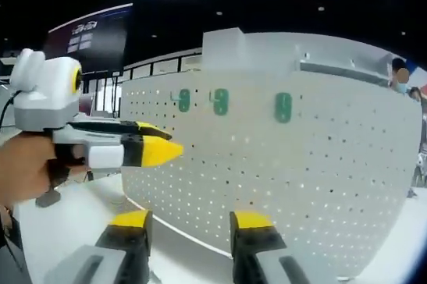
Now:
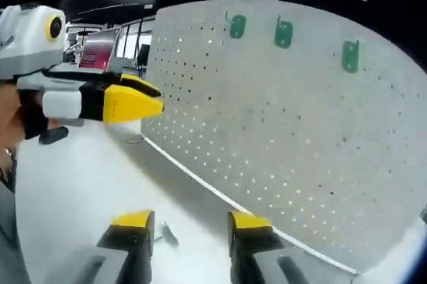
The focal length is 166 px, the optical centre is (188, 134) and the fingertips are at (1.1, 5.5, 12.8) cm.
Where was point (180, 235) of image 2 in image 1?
[164, 276]
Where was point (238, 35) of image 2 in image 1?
[185, 109]
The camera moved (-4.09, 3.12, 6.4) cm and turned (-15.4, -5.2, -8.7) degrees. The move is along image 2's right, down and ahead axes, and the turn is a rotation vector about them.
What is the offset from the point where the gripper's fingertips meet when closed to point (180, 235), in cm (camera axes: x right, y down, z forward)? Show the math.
Same point in image 1: (164, 276)
Lens distortion: too large to triangulate
Depth by eye ≈ 22.2 cm
Right of the camera ≈ -1.3 cm
Down from the camera ≈ 15.6 cm
From the fingertips = (right, down, depth) − fingertips = (-1.3, 15.6, 22.2) − (1.1, 5.5, 12.8) = (-2.4, 10.1, 9.4) cm
If I closed now, would that point be between the fingertips? no
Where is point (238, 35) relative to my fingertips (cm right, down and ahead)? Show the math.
Same point in image 1: (185, 109)
Lens distortion: too large to triangulate
Depth by eye ≈ 22.4 cm
Right of the camera ≈ 8.0 cm
Down from the camera ≈ -16.1 cm
From the fingertips = (right, down, depth) − fingertips = (8.0, -16.1, 22.4) − (1.1, 5.5, 12.8) = (6.9, -21.6, 9.6) cm
If I closed now, would that point be between the fingertips? no
